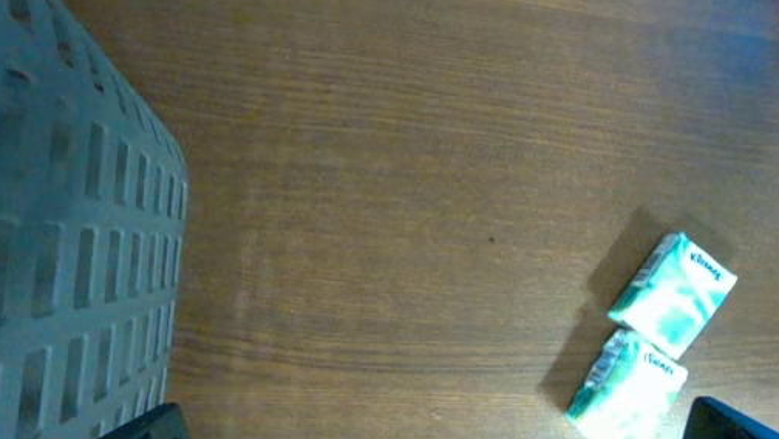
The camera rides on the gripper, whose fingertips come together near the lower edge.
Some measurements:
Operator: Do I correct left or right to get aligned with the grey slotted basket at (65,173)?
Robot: Going by the photo, left.
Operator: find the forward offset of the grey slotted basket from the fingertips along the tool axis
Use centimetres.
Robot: The grey slotted basket is 7.2 centimetres ahead.
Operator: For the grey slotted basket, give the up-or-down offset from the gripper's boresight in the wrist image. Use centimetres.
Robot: 2.8 centimetres up relative to the gripper axis.
